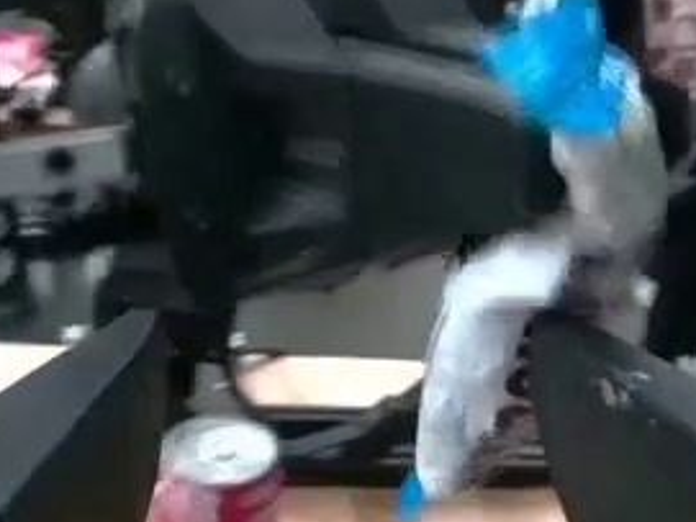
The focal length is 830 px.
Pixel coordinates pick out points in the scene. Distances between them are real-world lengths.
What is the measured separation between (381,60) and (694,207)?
0.499 metres

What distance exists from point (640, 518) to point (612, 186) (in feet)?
0.132

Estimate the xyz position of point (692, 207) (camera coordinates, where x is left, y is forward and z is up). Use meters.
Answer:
(-0.226, 0.567, 0.037)

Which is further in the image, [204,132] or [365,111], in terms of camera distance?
[204,132]

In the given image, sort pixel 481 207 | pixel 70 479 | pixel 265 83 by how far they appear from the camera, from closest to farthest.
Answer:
1. pixel 70 479
2. pixel 481 207
3. pixel 265 83

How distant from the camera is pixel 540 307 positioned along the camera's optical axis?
0.114m

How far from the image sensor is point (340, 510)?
1.876 ft

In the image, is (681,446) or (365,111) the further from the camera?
(365,111)

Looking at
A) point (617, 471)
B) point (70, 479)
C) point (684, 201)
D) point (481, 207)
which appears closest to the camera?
point (70, 479)

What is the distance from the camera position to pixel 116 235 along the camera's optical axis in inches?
6.83

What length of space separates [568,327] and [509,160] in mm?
22

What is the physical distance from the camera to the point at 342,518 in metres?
0.564

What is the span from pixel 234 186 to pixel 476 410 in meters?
0.057

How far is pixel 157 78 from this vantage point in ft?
0.473

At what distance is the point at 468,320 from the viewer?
12.4 centimetres

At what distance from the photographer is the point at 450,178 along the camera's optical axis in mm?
114

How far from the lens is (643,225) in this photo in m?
0.111

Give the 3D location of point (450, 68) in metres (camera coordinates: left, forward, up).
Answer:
(-0.014, 0.114, 0.026)

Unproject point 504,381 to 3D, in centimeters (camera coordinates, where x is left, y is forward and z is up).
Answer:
(-2.3, 12.8, -1.8)

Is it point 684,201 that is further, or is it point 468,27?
point 684,201

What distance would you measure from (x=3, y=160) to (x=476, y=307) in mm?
91

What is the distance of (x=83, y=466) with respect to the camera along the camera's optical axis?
0.071 metres

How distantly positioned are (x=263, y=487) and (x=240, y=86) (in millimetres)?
287
